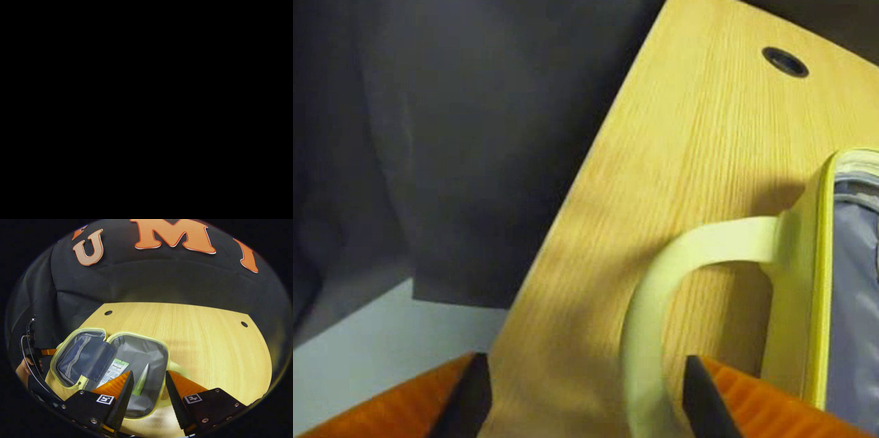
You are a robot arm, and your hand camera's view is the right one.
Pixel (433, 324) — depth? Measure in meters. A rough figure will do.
about 0.84m

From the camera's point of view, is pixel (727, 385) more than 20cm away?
no

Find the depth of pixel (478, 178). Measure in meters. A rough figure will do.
about 0.69m

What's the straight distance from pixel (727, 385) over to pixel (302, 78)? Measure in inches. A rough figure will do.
about 25in

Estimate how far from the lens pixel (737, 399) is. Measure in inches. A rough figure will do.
about 4in

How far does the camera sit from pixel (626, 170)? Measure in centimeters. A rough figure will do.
about 26cm

